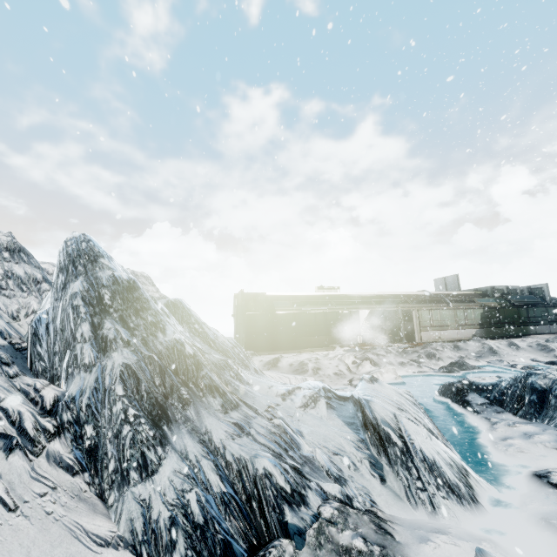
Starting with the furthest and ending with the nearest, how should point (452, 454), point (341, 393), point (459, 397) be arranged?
point (459, 397), point (341, 393), point (452, 454)

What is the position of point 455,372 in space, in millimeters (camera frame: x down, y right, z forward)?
(4966, 9400, 14781)

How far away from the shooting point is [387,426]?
4.96 meters

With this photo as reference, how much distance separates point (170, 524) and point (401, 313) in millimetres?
22422

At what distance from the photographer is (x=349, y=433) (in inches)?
218

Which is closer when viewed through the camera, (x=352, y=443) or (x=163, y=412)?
(x=163, y=412)

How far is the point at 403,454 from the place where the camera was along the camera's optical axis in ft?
15.3

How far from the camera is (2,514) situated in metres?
2.72

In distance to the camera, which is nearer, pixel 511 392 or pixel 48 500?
pixel 48 500

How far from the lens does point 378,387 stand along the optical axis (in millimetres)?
6387

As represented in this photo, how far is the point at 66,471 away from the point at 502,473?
24.6 ft

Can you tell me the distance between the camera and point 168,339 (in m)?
5.54

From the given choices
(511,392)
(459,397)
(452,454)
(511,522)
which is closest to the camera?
(511,522)

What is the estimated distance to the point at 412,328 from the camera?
22984mm

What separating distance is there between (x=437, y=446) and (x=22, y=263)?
1056 cm

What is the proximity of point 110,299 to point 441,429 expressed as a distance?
9.38m

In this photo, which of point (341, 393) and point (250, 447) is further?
point (341, 393)

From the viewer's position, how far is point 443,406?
32.7 ft

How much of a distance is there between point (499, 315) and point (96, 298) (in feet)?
101

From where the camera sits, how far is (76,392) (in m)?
4.48

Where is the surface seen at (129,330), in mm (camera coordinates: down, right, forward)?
(1011, -2914, 5438)

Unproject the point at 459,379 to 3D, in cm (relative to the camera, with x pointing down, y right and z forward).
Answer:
(368, 656, 1012)

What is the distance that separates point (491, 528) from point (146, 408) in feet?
17.6
